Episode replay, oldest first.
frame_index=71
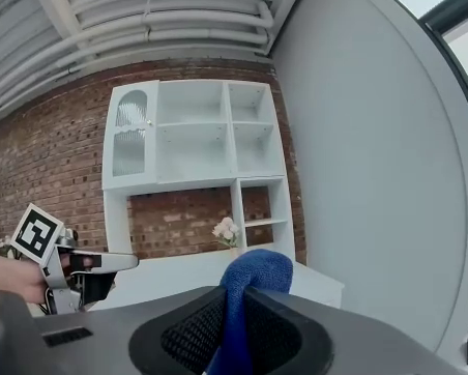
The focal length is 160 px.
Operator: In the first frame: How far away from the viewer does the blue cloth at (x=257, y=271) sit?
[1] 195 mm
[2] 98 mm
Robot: 2
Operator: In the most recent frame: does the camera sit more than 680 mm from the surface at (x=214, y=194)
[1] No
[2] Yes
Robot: 2
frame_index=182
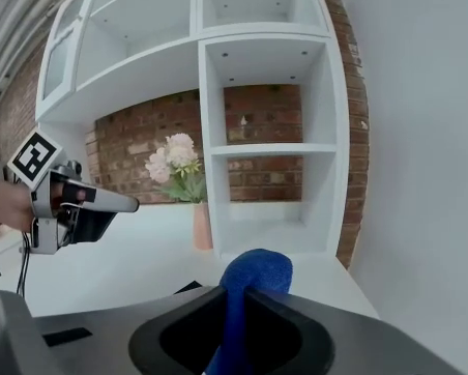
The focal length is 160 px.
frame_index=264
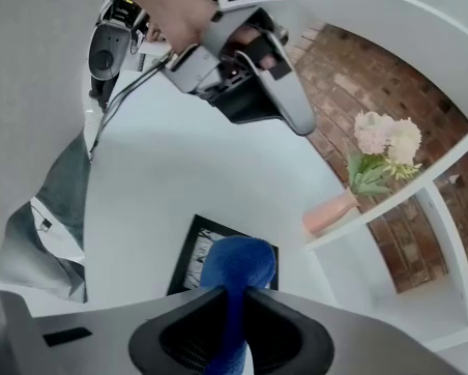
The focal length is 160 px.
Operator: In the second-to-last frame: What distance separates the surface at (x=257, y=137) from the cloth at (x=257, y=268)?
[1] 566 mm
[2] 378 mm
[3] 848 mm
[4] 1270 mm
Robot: 1
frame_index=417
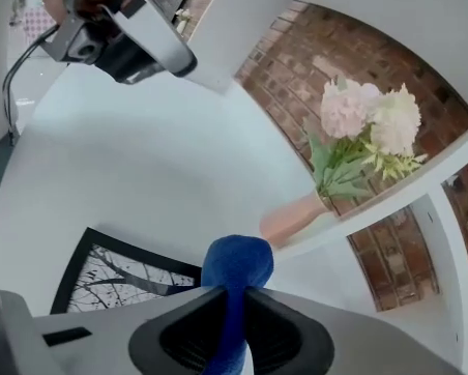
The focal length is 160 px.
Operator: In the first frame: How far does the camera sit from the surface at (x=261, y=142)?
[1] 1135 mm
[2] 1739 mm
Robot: 1
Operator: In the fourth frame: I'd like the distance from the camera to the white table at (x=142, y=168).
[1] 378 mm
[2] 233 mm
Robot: 2
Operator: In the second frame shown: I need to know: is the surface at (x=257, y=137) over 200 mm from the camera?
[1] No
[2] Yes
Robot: 2
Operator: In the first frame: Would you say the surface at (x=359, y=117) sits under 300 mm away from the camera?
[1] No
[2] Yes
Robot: 1
